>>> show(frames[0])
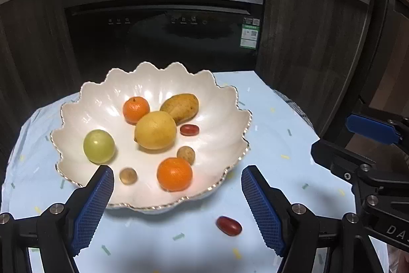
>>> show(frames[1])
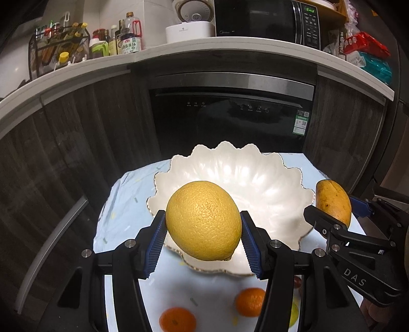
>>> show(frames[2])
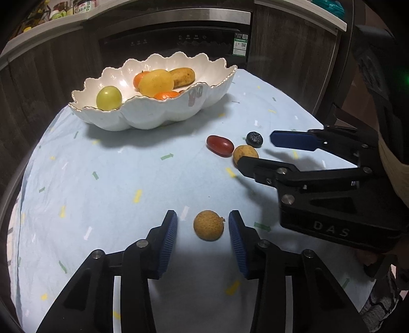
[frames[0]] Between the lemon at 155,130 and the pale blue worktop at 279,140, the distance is 21.0cm.
